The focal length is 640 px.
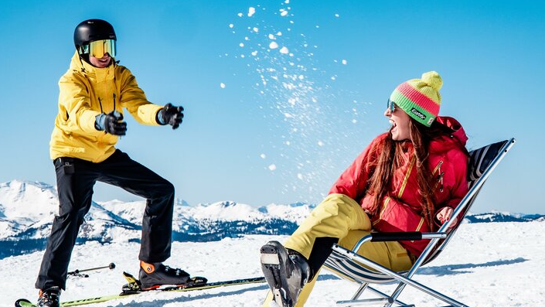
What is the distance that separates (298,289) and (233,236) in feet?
22.1

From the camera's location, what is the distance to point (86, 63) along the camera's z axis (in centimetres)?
494

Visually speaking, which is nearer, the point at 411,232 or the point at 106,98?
the point at 411,232

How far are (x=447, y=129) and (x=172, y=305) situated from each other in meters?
2.59

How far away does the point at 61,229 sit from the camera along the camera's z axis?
4967 mm

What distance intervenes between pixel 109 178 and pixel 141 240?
2.18 feet

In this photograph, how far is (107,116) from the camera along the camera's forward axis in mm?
4097

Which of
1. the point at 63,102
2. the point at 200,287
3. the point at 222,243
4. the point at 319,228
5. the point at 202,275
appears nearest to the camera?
the point at 319,228

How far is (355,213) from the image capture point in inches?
139

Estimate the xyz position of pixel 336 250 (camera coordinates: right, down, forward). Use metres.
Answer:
(0.32, 0.48, 3.19)

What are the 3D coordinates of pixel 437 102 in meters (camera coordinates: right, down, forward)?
(1.01, -0.31, 3.92)

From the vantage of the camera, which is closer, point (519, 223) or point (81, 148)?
point (81, 148)

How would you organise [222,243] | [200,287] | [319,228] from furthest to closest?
1. [222,243]
2. [200,287]
3. [319,228]

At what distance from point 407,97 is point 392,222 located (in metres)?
0.77

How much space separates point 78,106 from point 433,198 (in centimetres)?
258

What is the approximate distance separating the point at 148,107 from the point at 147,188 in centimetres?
89

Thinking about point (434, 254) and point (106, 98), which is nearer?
point (434, 254)

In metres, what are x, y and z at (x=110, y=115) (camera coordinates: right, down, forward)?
(-1.02, -0.24, 4.08)

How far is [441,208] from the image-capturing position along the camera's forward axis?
3.79 m

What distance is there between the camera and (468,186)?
388 centimetres

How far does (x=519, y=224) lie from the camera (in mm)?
9993

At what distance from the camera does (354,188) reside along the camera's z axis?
3.78m

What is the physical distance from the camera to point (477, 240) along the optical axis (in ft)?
28.5
